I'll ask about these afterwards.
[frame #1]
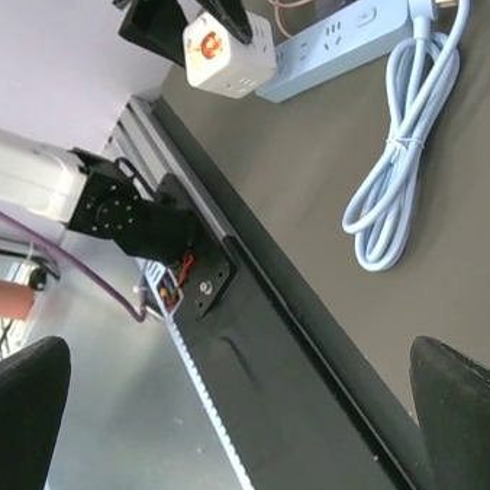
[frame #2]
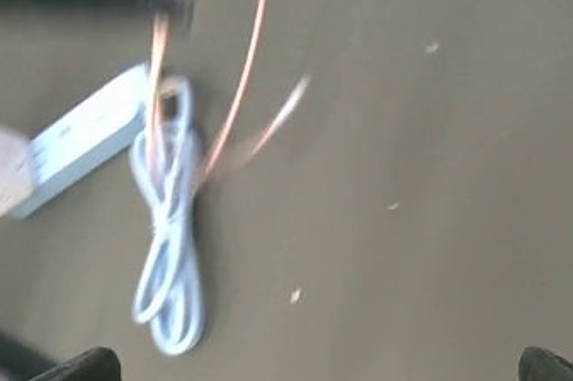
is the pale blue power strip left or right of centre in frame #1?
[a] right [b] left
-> a
